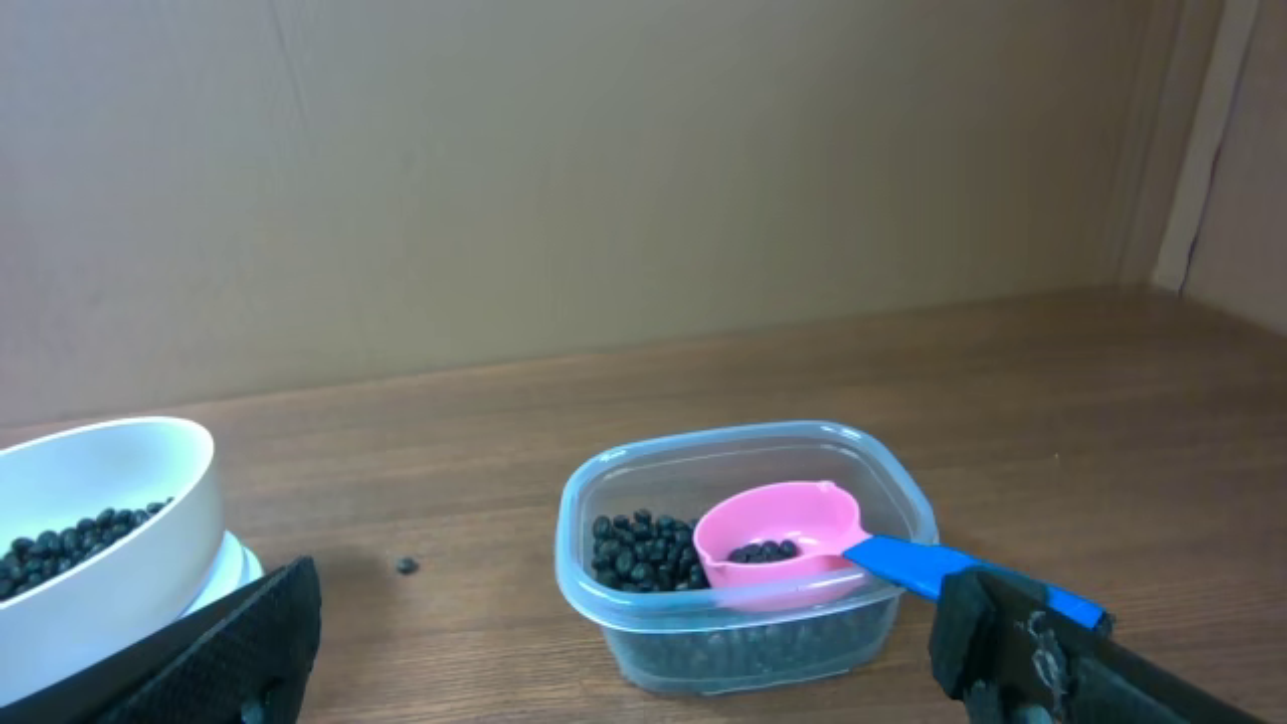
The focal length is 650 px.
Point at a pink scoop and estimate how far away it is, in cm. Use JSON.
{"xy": [801, 511], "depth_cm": 31.8}
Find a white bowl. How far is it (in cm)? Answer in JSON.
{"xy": [117, 463], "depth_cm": 37.0}
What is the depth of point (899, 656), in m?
0.292
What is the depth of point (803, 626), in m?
0.255
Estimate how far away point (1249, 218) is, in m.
0.548
